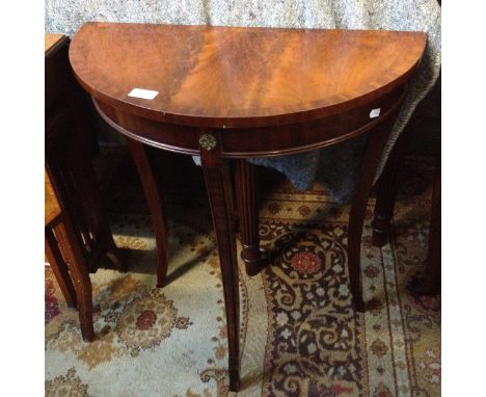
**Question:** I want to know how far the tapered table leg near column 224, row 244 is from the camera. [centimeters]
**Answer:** 154.6 centimeters

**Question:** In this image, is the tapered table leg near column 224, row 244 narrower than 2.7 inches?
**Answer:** yes

